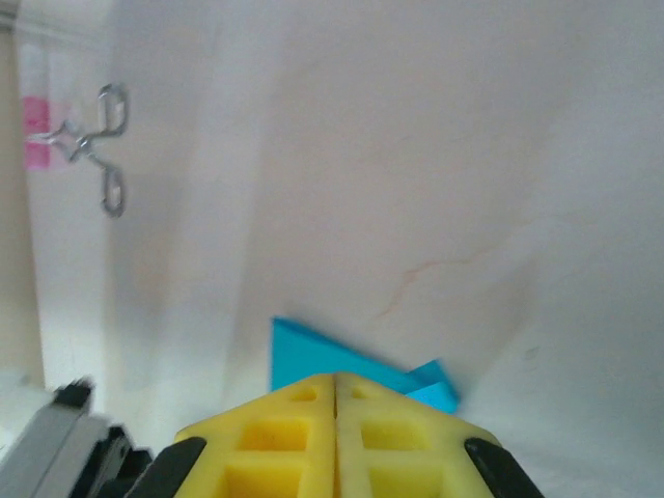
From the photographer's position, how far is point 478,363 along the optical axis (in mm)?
118

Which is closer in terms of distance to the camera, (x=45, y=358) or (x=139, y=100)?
(x=139, y=100)

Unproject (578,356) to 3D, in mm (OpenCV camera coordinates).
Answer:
(61, 26, 99)

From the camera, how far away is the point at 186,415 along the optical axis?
0.866ft

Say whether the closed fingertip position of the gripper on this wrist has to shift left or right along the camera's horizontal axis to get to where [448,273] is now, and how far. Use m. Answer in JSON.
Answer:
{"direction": "right", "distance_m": 0.035}

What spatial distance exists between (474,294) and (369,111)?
7.1 centimetres

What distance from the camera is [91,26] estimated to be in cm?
36.0

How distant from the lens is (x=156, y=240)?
28.2cm

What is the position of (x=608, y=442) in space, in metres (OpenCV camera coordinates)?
(0.066, 0.046, 0.096)

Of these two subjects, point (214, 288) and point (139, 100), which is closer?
point (214, 288)

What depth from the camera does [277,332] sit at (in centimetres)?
18.0

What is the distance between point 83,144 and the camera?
15.62 inches

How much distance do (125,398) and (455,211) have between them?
346 mm

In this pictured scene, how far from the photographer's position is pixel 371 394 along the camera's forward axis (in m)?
0.080

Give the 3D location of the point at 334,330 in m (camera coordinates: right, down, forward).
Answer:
(0.002, 0.032, 0.160)

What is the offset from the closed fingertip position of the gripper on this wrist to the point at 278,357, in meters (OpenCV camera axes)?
(-0.024, 0.015, 0.088)

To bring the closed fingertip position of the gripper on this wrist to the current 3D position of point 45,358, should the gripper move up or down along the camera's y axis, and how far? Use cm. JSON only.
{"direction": "down", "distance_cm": 13.5}

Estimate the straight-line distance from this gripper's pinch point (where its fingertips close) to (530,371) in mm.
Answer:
54

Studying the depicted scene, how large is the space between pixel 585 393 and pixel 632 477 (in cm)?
1.9

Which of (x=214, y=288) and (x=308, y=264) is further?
(x=214, y=288)

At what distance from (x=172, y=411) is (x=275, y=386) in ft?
0.442

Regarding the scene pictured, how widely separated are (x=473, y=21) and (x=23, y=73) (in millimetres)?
750

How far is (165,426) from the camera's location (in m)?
0.289

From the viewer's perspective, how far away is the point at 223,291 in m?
0.220

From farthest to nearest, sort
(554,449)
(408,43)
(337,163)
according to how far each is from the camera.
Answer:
(337,163), (408,43), (554,449)

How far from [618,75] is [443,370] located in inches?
3.53

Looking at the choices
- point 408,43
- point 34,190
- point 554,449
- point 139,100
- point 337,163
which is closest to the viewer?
point 554,449
